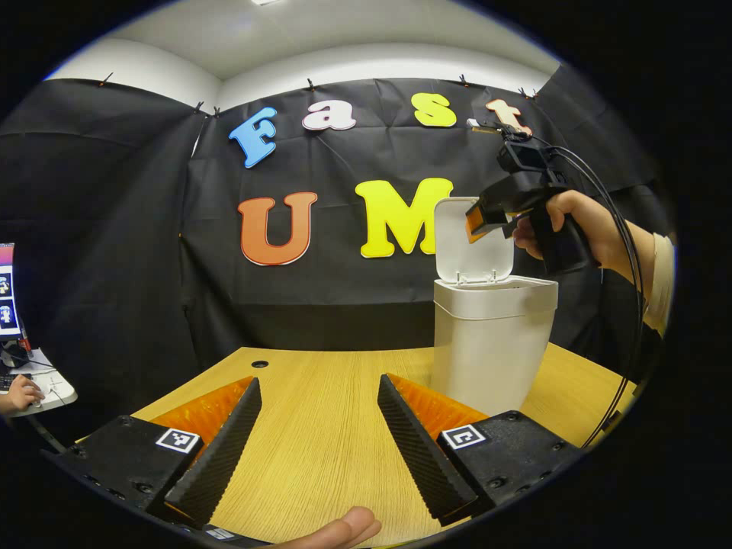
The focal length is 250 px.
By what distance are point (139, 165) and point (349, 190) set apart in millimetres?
759

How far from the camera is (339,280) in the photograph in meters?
0.729

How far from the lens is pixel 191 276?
2.277 feet

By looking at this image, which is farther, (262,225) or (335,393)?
(262,225)

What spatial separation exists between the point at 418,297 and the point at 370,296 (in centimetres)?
14.6

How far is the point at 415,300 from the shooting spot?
708mm

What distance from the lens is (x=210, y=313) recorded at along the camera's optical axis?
0.714 meters

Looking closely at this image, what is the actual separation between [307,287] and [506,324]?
0.574m

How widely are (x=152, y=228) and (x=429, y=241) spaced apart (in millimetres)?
914

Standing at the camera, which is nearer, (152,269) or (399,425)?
(399,425)

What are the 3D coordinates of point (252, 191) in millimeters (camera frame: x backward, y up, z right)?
(-736, 337, -382)

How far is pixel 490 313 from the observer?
304 mm

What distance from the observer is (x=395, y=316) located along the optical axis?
27.67 inches

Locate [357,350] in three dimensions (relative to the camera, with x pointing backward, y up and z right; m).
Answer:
(-0.713, -0.263, -0.021)

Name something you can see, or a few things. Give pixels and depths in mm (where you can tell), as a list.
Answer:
- cable (638, 306)
- white desktop bin (492, 344): 306 mm
- wooden table (309, 396): 405 mm

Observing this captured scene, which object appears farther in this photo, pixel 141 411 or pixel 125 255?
pixel 125 255

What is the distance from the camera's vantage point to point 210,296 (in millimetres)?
717

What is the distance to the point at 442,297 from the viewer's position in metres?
0.385
